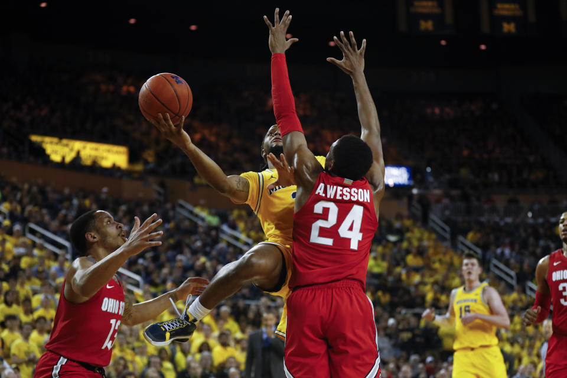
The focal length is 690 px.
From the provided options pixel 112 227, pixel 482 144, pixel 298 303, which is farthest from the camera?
pixel 482 144

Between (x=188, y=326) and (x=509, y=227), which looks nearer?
(x=188, y=326)

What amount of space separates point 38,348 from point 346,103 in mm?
21783

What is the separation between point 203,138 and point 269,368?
55.1 feet

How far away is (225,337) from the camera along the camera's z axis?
11.1m

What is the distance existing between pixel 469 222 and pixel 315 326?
19908 mm

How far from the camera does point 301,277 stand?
14.1ft

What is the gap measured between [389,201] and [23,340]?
1670cm

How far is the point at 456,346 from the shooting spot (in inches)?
290

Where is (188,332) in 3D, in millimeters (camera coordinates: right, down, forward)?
(-621, 938, 4516)

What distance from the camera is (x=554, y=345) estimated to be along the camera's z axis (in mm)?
6020

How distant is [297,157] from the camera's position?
437 cm

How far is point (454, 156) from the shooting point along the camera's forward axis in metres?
27.7

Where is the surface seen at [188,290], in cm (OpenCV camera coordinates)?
(-73, 78, 529)

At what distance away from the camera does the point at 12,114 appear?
65.5 ft

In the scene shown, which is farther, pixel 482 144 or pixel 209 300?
pixel 482 144

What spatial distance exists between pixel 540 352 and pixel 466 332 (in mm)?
6628

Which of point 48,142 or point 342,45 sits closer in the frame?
point 342,45

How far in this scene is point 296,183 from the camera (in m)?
4.38

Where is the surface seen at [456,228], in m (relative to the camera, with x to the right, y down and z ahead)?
(5.72, 1.30, 22.77)

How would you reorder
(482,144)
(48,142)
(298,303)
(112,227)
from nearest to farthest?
(298,303) → (112,227) → (48,142) → (482,144)

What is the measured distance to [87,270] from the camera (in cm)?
450

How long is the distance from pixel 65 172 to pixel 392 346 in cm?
1065
